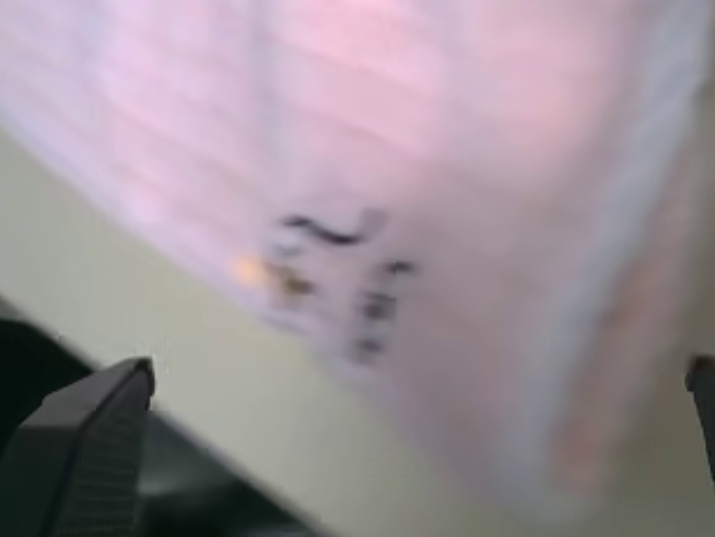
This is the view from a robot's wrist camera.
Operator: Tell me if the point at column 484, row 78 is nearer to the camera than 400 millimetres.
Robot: Yes.
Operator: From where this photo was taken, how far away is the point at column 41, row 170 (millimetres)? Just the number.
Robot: 321
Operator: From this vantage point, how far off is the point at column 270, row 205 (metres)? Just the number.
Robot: 0.229
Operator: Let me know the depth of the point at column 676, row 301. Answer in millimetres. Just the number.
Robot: 167
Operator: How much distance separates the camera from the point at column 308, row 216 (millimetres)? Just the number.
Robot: 220
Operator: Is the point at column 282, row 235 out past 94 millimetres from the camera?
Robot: Yes.
